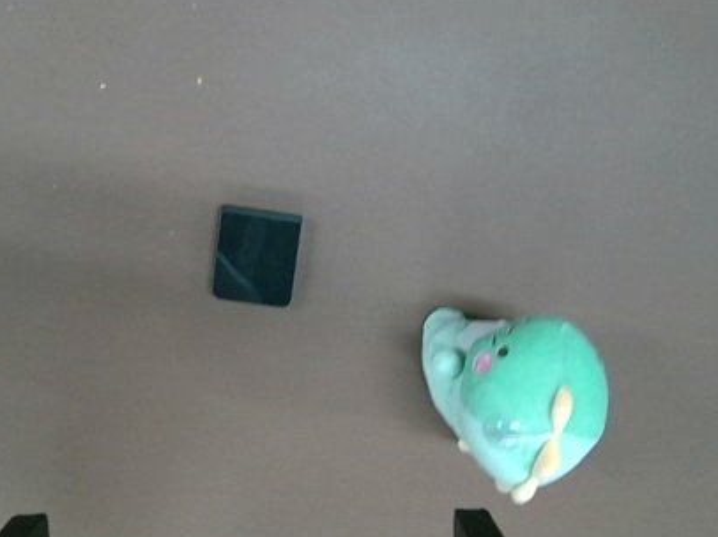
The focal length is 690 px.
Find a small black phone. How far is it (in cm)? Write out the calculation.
Location: (255, 255)
Edge pixels: (250, 302), (261, 211)
Span in the image = √((261 - 250)² + (302 - 211)²) = 92 px
True span ≈ 8.2 cm
Distance = focal length × true span / span in the image = 690 × 8.2 / 92 = 61.5 cm
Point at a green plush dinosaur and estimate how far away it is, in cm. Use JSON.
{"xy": [515, 401], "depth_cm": 46.4}
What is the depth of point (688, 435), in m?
0.653
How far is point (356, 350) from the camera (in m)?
0.638
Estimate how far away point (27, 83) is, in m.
0.588
